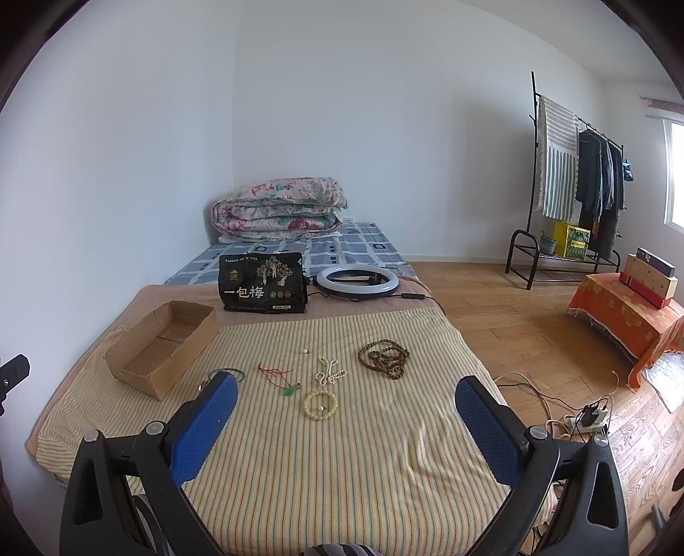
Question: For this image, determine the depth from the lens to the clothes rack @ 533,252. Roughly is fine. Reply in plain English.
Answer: The camera is 158cm from the clothes rack @ 533,252.

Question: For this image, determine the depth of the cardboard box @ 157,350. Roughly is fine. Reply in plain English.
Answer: The camera is 49cm from the cardboard box @ 157,350.

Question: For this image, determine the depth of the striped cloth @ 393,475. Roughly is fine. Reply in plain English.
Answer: The camera is 29cm from the striped cloth @ 393,475.

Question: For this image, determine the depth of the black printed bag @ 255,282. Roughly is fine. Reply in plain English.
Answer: The camera is 66cm from the black printed bag @ 255,282.

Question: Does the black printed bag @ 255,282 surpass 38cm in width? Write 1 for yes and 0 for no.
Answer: 0

